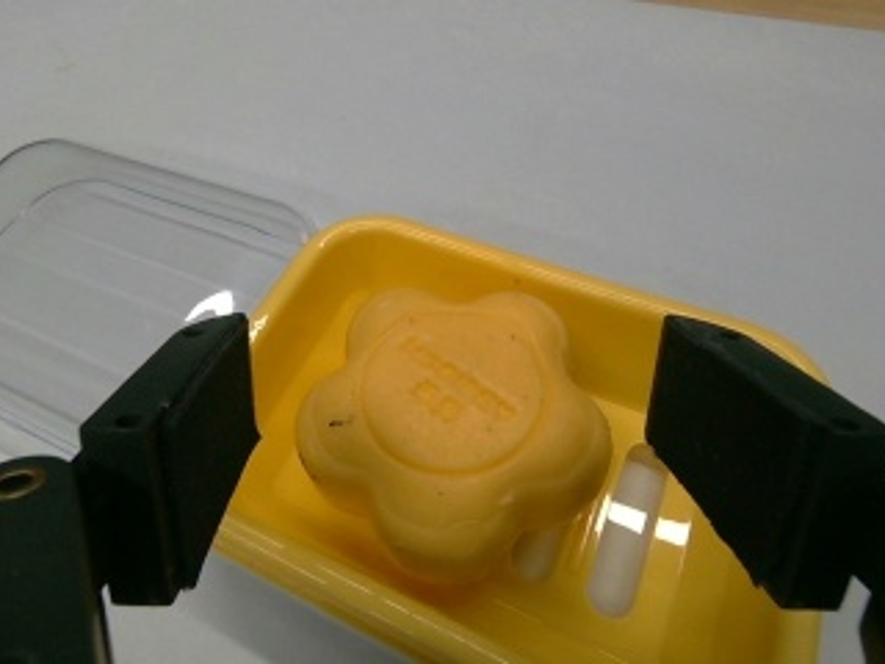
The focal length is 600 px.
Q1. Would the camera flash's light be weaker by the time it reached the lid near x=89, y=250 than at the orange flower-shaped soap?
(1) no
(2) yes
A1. 2

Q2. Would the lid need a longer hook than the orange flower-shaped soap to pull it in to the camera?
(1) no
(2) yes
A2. 2

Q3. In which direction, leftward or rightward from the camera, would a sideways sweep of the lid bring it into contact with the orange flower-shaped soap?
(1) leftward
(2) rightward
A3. 2

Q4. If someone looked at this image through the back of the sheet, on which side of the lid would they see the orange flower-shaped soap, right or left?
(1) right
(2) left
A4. 2

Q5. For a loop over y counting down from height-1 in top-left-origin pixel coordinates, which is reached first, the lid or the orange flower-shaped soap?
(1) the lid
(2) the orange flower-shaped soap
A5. 2

